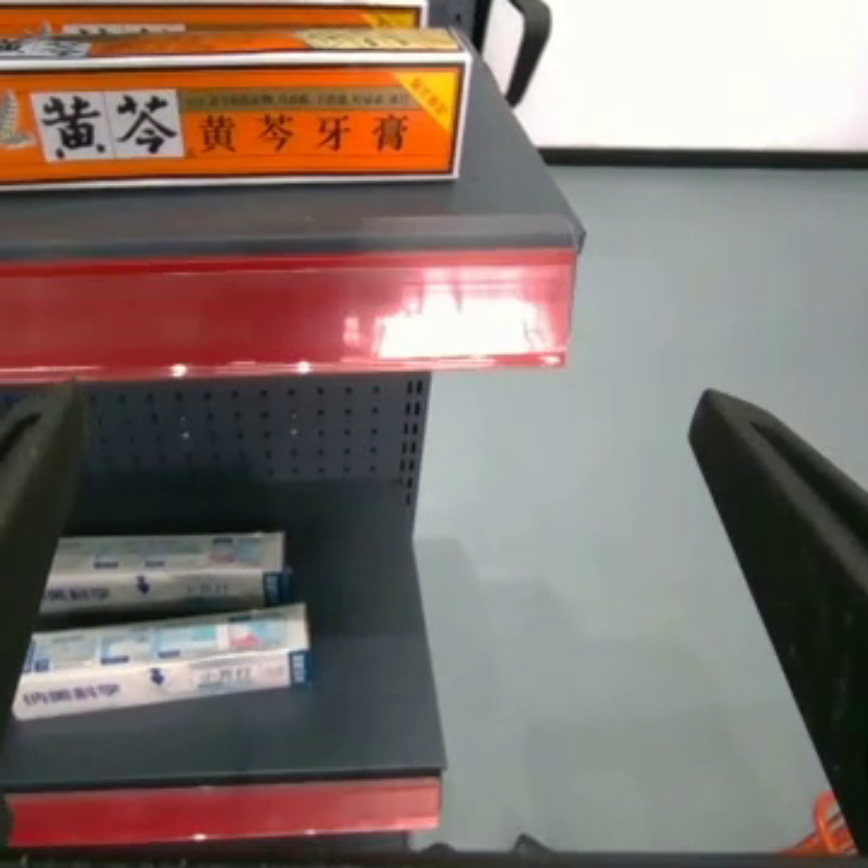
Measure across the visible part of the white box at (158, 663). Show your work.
True size ≈ 6.1 cm
Opposite edges: (154, 623), (163, 699)
Size in pixels = √((163 − 154)² + (699 − 623)²) = 77 px
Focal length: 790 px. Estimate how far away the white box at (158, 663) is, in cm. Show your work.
Distance = focal length × true size / size in pixels = 790 × 6.1 / 77 = 62.6 cm
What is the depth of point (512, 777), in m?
1.13
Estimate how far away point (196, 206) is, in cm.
29.3
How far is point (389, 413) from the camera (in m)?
0.72
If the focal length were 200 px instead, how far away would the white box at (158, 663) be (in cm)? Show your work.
Distance = focal length × true size / size in pixels = 200 × 6.1 / 77 = 15.8 cm
